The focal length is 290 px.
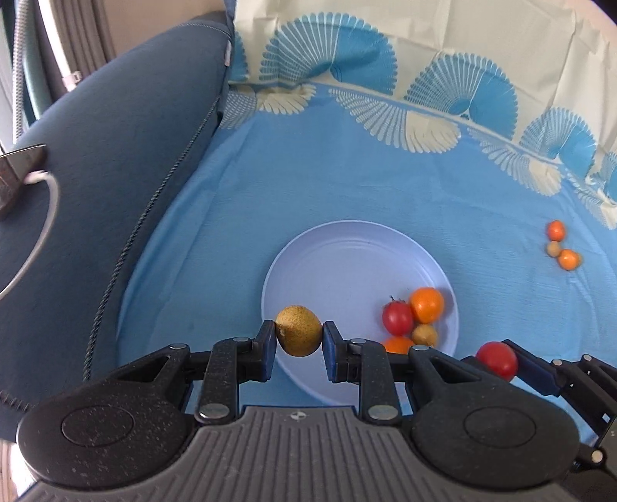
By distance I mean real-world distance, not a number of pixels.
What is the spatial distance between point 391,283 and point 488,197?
9.85 inches

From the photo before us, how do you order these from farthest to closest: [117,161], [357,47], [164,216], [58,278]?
[357,47]
[164,216]
[117,161]
[58,278]

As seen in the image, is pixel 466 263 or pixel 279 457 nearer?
pixel 279 457

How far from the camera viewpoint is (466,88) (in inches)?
16.54

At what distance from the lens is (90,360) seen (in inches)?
7.43

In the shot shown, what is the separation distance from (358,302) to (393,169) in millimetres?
218

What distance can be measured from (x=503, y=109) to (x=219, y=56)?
1.841 feet

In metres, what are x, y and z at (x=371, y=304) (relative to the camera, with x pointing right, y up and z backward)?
(0.069, -0.045, -0.274)

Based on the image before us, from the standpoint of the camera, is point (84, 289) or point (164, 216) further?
point (164, 216)

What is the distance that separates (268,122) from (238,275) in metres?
0.264

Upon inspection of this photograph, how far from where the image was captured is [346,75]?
1.471 ft

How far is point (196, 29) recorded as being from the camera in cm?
36.7

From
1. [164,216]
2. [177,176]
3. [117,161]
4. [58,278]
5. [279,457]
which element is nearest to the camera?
[279,457]

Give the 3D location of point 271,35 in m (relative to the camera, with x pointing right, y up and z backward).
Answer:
(-0.051, 0.385, -0.384)

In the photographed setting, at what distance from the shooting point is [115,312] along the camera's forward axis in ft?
0.778

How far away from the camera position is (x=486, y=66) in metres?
0.374

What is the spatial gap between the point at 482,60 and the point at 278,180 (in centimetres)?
47.0

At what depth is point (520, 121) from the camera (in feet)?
1.412

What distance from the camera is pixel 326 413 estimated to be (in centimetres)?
6.0

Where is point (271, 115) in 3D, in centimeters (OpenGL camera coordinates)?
(-4.8, 23.2, -42.5)

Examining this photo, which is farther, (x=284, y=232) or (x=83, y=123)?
(x=284, y=232)

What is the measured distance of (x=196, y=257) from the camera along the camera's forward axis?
294 millimetres

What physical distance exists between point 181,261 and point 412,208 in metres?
0.289
